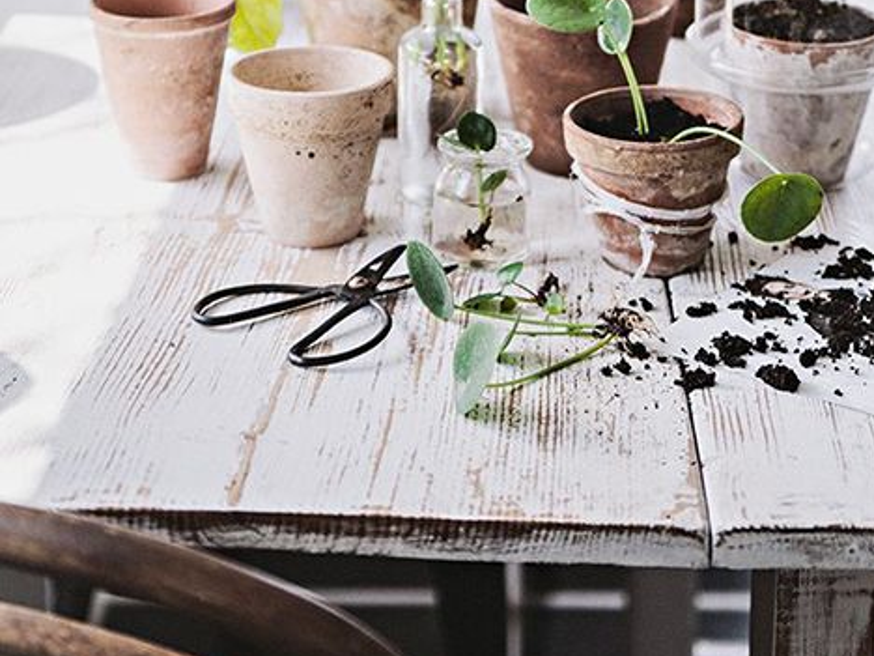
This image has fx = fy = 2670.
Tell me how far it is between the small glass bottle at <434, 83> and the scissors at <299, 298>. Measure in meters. approx. 0.19 metres
